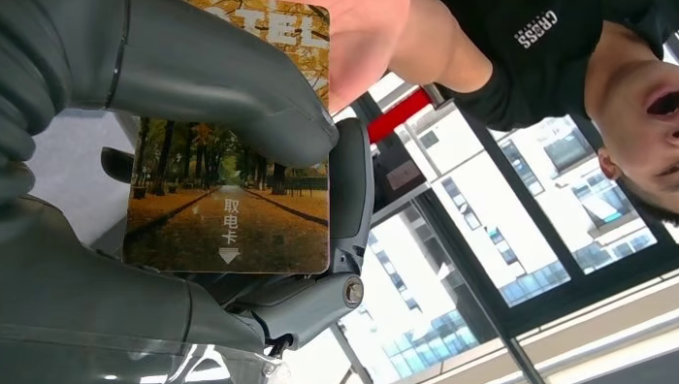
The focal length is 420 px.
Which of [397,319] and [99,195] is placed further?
[397,319]

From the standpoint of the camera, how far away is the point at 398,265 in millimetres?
3685

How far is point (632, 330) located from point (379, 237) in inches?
81.67

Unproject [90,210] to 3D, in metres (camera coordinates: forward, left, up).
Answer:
(2.730, 1.679, -0.128)

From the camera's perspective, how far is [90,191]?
248.3cm

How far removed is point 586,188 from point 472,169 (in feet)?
2.655

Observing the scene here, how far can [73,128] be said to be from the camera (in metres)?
1.827

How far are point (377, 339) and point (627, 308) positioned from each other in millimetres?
1993

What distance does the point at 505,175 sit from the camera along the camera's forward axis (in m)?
3.325

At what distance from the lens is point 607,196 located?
10.180 feet

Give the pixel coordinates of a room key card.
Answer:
(235, 182)

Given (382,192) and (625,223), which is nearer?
(382,192)

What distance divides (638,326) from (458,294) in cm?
134.5

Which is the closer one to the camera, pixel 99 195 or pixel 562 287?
pixel 99 195

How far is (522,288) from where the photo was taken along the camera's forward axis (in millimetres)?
3271

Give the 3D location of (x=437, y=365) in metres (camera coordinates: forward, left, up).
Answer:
(3.655, -0.854, -1.511)

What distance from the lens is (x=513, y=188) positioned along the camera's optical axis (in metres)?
3.305

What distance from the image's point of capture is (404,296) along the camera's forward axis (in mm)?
3658
